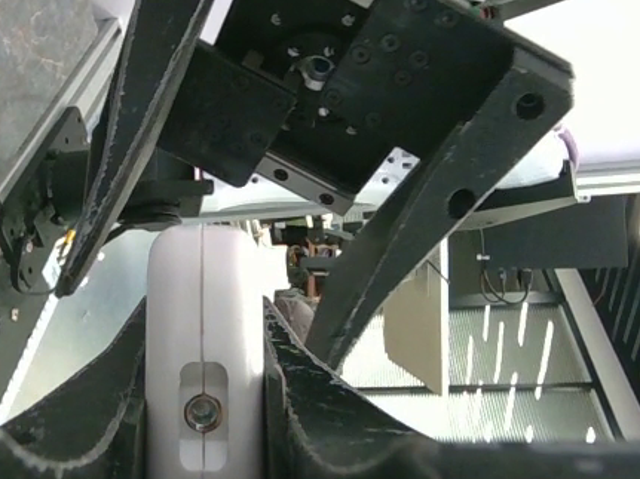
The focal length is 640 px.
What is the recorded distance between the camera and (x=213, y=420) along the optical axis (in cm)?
8.5

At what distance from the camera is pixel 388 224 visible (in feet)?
0.662

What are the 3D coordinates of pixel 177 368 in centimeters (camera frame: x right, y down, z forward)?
(-2.0, 1.8, 8.6)

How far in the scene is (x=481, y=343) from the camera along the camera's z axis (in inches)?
197.49

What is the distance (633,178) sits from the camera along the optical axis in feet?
2.998

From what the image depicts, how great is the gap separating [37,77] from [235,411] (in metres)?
0.547

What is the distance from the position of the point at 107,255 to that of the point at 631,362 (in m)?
4.323

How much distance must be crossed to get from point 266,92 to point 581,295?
16.284 ft

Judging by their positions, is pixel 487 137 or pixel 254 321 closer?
pixel 254 321

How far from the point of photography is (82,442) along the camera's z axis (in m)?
0.069

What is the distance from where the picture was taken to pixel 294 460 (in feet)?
0.244

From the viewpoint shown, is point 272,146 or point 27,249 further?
point 27,249

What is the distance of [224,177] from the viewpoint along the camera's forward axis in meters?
0.240

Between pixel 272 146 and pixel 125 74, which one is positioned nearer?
pixel 125 74

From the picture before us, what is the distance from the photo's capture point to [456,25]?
18.8 centimetres

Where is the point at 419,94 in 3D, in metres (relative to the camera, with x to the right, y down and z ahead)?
(0.030, -0.045, 0.204)

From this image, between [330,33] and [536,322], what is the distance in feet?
16.688

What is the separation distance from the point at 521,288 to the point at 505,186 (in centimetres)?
489.0

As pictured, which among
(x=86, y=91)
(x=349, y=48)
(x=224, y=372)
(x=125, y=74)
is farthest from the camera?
(x=86, y=91)

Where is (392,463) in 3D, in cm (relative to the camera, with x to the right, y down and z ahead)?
(0.4, 1.4, 4.3)

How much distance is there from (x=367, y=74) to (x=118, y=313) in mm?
574

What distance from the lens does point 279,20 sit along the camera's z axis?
0.205 metres

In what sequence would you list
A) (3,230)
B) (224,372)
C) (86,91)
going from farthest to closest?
(86,91) → (3,230) → (224,372)
